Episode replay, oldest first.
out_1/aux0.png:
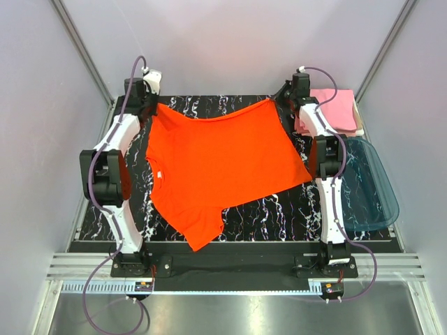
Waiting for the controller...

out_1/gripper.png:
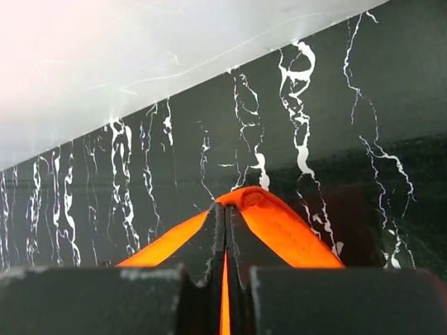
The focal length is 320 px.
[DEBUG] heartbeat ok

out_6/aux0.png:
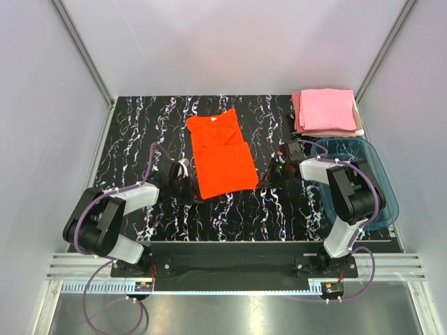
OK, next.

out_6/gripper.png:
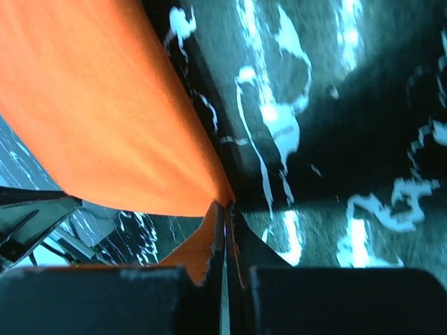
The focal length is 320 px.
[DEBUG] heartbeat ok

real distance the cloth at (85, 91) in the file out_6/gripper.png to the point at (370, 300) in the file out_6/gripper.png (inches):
6.1
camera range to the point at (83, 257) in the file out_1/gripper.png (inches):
15.9
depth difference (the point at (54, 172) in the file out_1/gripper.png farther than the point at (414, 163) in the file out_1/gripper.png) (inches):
11.4
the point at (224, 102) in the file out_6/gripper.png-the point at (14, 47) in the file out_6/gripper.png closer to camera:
point at (224, 102) in the file out_6/gripper.png
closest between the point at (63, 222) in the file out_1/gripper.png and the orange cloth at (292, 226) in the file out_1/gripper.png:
orange cloth at (292, 226) in the file out_1/gripper.png
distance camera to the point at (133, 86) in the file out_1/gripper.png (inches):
10.4
